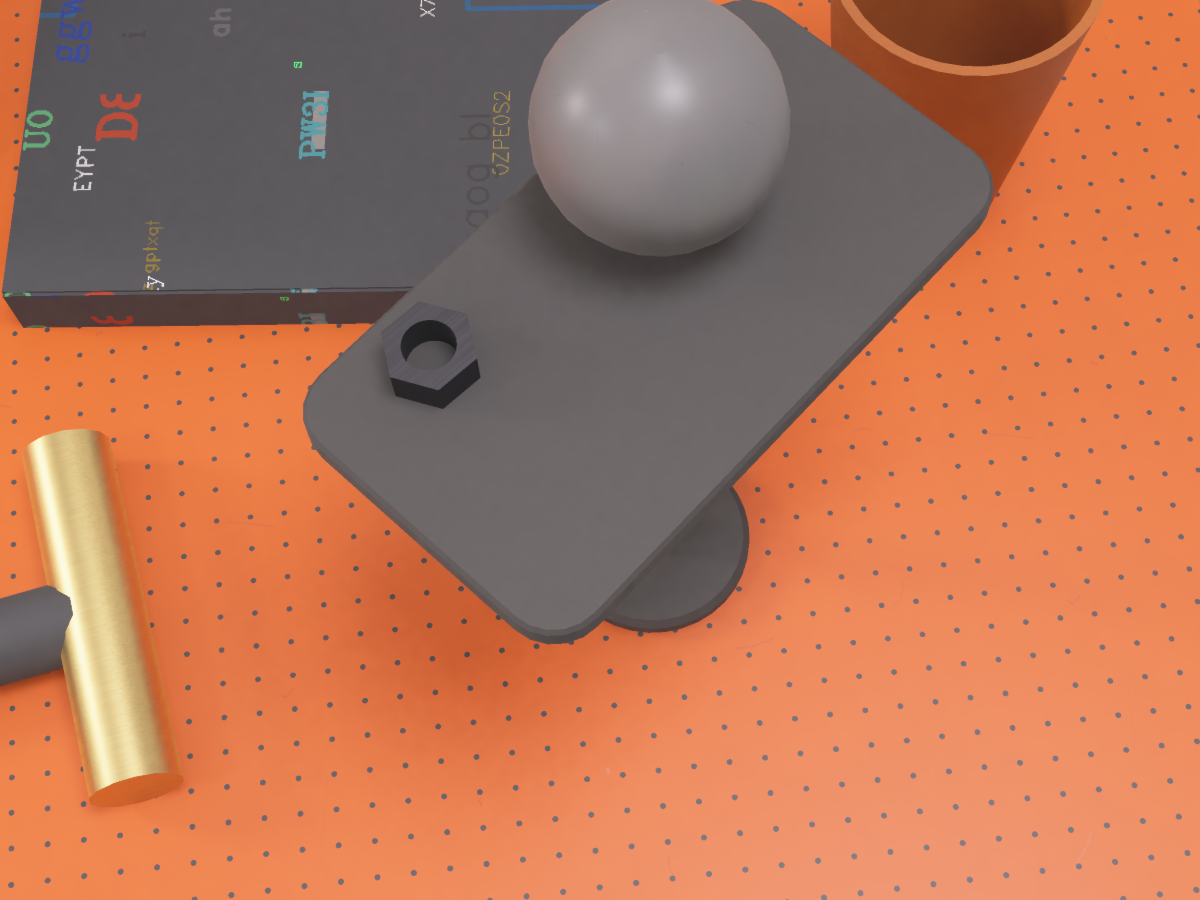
The nut at (x=419, y=332) lies at roughly 41 cm from the camera.
The depth of the ball at (x=659, y=125) is 38 cm.
Looking through the camera, the hammer at (x=92, y=621) is about 54 cm away.
